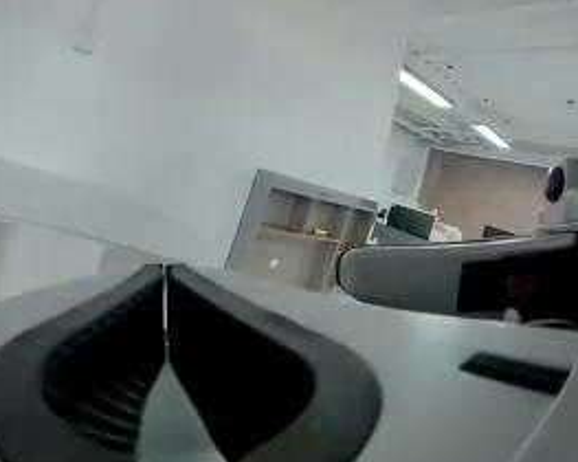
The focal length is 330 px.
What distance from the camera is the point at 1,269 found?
1.077m

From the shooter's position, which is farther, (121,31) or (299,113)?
(299,113)

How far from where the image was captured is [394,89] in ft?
6.634

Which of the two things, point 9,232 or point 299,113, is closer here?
point 9,232

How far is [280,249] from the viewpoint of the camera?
1.852m

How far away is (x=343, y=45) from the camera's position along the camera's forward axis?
1671mm

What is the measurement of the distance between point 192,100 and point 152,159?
1.010 feet

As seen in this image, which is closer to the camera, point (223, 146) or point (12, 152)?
point (12, 152)

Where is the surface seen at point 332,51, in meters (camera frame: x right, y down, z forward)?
(0.282, -0.902, 1.639)

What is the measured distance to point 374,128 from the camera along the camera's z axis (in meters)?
2.015

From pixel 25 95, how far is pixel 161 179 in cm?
66.4

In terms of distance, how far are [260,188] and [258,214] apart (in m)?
0.130

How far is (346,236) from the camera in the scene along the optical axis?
6.754ft

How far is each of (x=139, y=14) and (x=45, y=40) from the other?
1.315ft

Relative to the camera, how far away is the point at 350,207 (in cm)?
198.3

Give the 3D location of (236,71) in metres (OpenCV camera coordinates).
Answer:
(-0.202, -0.689, 1.352)

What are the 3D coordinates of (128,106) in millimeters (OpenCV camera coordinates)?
(-613, -464, 1133)

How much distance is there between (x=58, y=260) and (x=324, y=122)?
1.451 m

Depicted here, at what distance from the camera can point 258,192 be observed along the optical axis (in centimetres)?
161.8

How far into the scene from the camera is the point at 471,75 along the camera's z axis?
10.091ft

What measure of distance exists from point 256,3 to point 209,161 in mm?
772
